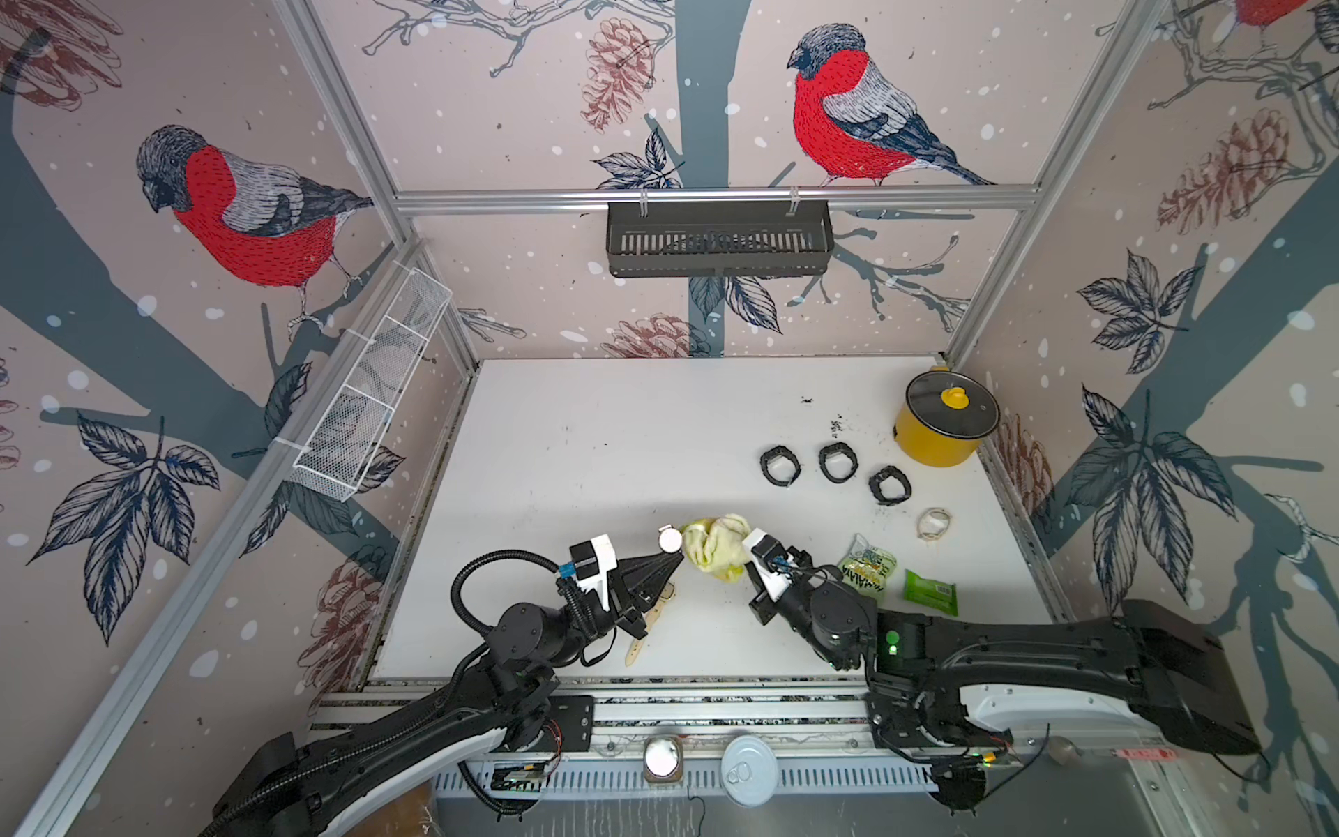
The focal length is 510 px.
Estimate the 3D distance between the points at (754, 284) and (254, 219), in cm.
86.0
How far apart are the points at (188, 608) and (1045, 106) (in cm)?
135.4
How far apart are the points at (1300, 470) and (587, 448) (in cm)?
101.2
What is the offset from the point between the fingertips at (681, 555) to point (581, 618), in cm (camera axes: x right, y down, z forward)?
-12.1, 6.5, -3.6
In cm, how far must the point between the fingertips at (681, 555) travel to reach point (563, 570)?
15.5
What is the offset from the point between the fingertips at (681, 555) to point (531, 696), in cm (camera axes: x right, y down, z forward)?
-17.6, 15.0, -5.3
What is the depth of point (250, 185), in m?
0.68
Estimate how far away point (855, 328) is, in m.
1.22
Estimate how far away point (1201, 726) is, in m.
0.41
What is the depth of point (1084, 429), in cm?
82.6
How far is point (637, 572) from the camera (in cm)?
62.3
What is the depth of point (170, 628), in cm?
50.5
